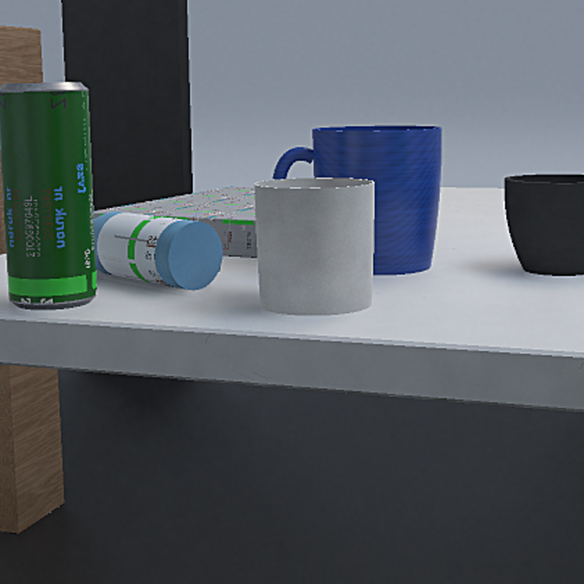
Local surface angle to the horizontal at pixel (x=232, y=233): 90 degrees
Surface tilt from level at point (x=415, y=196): 86 degrees
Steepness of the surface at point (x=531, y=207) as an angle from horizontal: 85 degrees
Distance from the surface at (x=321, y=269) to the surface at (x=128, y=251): 0.16 m
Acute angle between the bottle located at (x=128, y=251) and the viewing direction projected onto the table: 44 degrees
